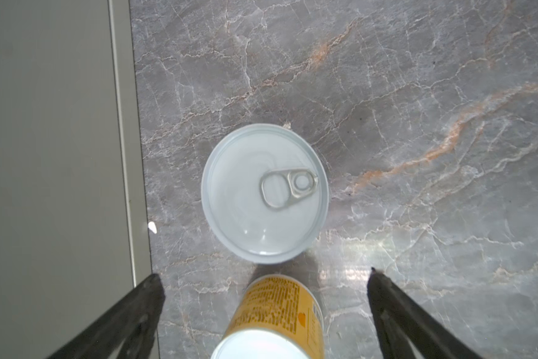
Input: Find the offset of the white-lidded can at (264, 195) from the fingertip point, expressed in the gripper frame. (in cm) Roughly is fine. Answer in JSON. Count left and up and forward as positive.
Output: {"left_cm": 0, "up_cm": 2, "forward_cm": 4}
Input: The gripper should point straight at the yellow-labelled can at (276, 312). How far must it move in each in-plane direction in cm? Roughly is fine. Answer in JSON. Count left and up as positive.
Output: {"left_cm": -1, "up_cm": -6}
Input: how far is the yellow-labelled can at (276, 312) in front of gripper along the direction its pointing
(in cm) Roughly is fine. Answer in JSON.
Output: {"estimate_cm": 2}
